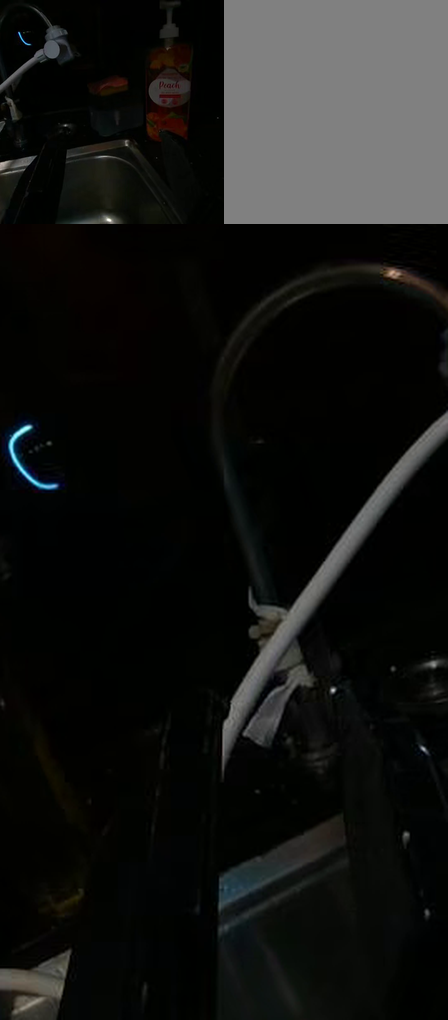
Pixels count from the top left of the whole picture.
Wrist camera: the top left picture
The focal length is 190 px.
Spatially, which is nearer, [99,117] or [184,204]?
[184,204]

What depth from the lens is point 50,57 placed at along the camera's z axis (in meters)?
0.304

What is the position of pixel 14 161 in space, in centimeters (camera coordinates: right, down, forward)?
(-23.4, 11.9, 44.0)

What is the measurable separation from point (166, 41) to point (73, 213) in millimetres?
466

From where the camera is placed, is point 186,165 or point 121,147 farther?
point 121,147

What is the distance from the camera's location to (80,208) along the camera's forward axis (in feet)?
1.609

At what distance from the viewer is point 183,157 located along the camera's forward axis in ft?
0.269

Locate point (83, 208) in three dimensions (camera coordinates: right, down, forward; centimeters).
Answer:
(-7.5, 25.2, 49.3)

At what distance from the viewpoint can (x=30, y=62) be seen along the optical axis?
1.023ft

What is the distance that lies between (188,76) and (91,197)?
14.49 inches

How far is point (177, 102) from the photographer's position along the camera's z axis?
393 millimetres

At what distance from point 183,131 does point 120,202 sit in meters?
0.224

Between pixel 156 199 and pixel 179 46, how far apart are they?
27.9cm

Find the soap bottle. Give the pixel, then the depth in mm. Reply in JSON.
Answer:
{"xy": [170, 94], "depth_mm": 389}

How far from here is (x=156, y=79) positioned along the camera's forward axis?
1.270 ft

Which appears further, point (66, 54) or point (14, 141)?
point (14, 141)

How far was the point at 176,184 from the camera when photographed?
85 millimetres

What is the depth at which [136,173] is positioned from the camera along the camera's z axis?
16.01 inches
